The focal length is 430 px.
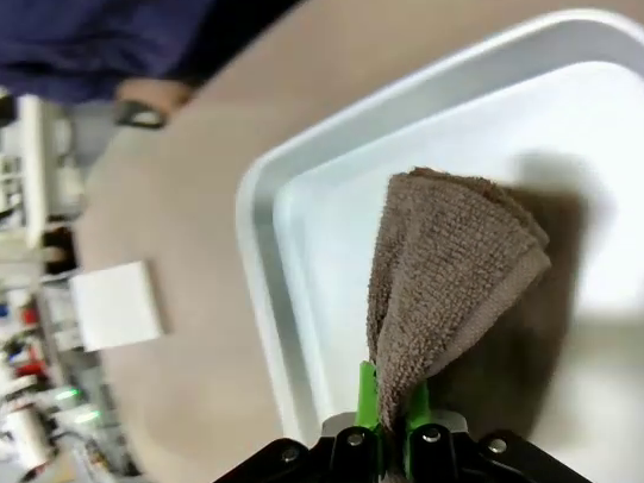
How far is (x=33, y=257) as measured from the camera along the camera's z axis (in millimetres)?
2070

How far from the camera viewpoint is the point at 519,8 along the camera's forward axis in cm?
17.2

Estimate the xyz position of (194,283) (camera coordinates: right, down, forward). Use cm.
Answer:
(-13.6, 4.5, 45.1)

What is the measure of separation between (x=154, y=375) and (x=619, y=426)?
619 mm

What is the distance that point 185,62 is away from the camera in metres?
0.394

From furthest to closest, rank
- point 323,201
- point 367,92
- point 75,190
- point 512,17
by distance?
point 75,190 > point 323,201 > point 367,92 > point 512,17

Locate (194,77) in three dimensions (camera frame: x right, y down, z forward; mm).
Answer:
(-132, -173, 421)

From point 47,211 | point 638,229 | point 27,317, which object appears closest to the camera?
point 638,229

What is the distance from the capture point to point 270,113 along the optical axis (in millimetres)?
317

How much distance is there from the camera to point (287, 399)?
0.314 m

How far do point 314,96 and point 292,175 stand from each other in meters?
0.057

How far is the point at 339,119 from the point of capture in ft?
0.785

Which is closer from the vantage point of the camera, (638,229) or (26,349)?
(638,229)

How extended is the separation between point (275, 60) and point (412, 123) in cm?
13.3

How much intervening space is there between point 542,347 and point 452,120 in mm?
122

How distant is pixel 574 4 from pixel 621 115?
5.5 centimetres

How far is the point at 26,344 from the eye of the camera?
6.449 ft

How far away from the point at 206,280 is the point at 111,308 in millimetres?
188

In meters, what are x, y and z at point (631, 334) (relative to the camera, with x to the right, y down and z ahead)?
(0.138, 0.039, 0.155)

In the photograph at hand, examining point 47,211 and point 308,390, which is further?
point 47,211

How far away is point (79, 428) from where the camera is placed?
6.055ft

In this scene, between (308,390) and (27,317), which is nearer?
(308,390)

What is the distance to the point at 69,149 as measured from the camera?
12.104ft
